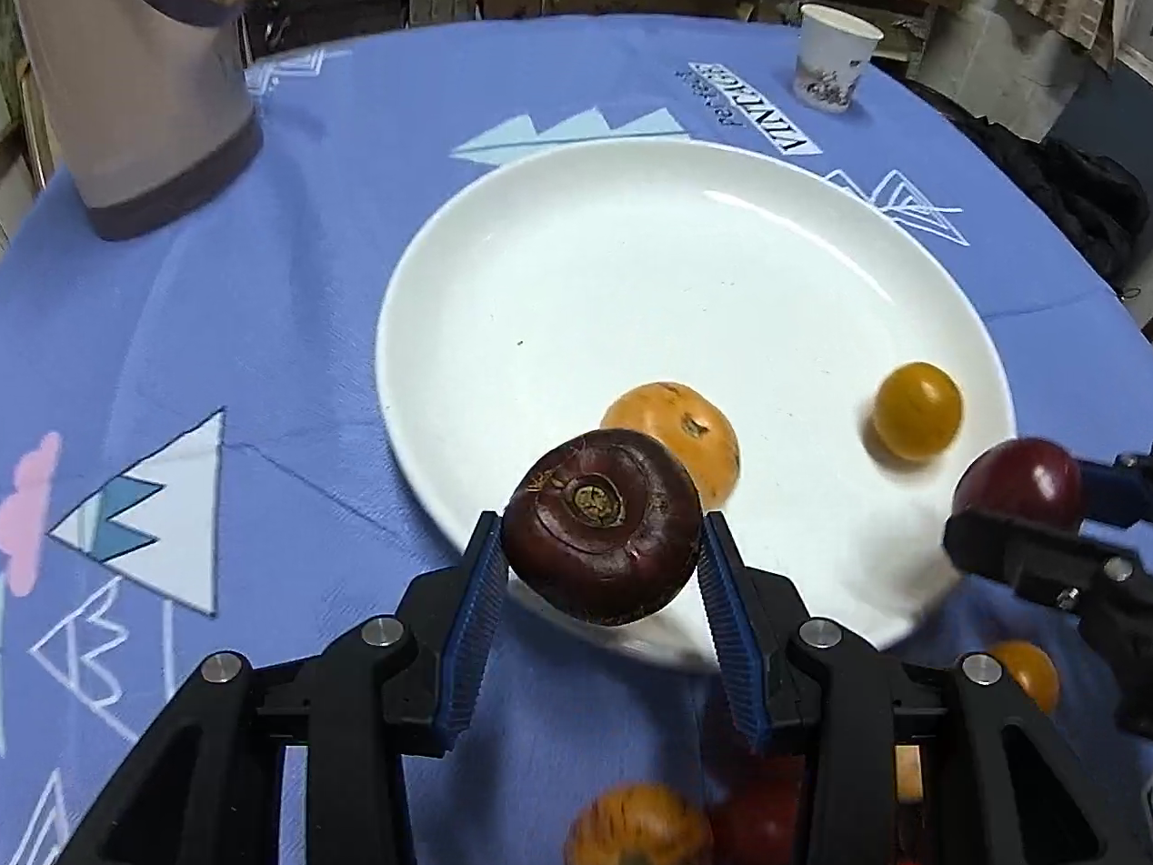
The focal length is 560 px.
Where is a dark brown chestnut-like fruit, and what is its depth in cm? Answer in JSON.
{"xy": [603, 522], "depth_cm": 11.0}
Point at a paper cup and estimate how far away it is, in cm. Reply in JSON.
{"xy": [836, 42], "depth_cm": 36.5}
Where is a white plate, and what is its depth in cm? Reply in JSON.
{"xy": [588, 272], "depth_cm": 25.2}
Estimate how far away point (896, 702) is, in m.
0.065
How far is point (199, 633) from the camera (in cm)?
14.6
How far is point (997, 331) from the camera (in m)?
0.267
